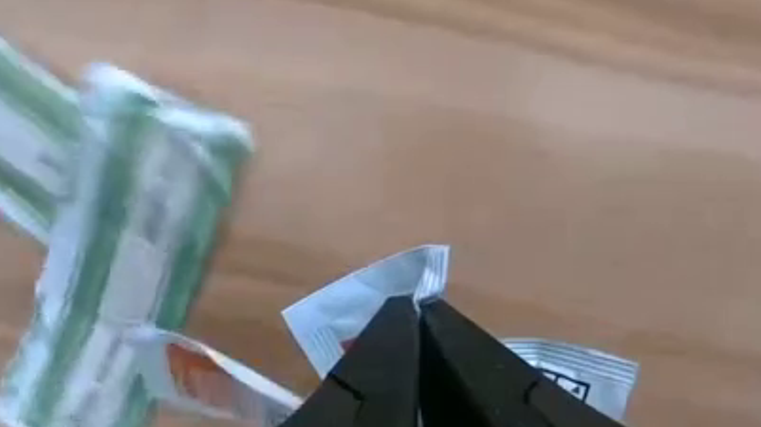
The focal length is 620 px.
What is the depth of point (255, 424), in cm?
14.5
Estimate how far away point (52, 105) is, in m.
0.140
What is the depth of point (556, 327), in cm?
13.4
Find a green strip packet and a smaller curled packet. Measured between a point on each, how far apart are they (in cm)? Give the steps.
Green strip packet: pixel (166, 150), depth ~ 13.9 cm
Smaller curled packet: pixel (194, 378), depth ~ 14.5 cm
Gap in the image plane ~ 5.3 cm
Depth gap = 14.5 - 13.9 = 0.6 cm
Straight-line distance = sqrt(gap in the image plane**2 + depth gap**2) = sqrt(5.3**2 + 0.6**2) = 5.3 cm
